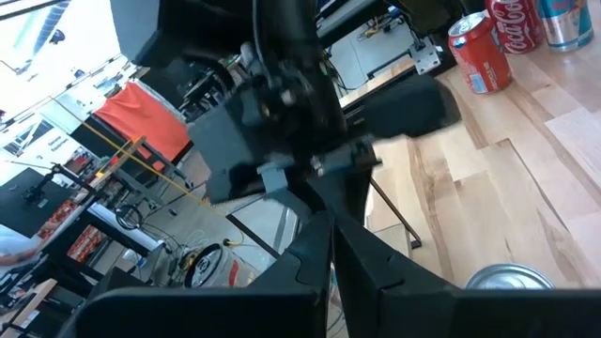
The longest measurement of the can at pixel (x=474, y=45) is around 130 mm.
